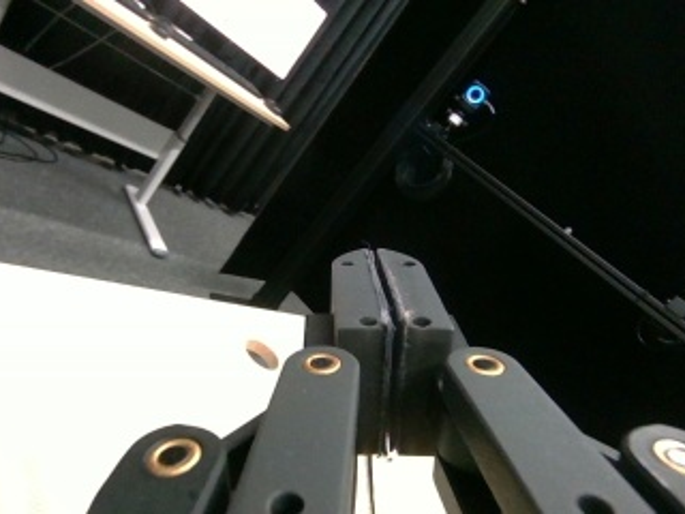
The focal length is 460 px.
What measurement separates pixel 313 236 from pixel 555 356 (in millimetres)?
915

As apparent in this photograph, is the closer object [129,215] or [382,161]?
[382,161]

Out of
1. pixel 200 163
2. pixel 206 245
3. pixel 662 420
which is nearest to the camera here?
pixel 662 420

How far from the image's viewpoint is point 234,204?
2.74 metres

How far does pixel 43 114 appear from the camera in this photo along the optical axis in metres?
1.97

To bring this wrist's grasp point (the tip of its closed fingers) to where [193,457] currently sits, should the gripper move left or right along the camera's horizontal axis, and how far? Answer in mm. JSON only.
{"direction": "left", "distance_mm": 25}

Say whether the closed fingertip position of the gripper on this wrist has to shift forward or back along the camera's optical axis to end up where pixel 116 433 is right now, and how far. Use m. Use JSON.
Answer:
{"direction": "forward", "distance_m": 0.214}

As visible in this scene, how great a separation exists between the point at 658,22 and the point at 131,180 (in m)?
2.17

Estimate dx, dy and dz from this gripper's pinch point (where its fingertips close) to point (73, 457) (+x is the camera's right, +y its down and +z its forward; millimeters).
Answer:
(-181, 123, 180)

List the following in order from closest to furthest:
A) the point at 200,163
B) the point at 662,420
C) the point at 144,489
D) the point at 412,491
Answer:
the point at 144,489 → the point at 412,491 → the point at 662,420 → the point at 200,163

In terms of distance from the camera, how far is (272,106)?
5.813ft

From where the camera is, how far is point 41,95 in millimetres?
1609

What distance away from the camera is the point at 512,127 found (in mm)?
1518

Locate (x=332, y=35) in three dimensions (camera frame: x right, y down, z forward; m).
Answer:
(-0.051, -1.154, 2.403)

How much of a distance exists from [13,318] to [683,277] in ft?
4.52

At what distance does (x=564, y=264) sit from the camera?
1339 mm

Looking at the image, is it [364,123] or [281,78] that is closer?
[364,123]

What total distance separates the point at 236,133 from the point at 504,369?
2.55m

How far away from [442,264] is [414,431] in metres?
1.52

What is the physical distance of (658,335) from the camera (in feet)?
3.84

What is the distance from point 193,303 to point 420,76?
135.4 centimetres

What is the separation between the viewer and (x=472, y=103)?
5.256 ft

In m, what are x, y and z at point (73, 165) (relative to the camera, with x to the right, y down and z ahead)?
(-1.182, -0.400, 1.995)

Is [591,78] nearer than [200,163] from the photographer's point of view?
Yes

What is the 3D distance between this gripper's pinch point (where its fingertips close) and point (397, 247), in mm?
1593

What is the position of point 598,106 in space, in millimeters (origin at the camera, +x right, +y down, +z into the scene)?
(749, -443, 1370)

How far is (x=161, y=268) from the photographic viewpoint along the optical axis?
5.945 ft
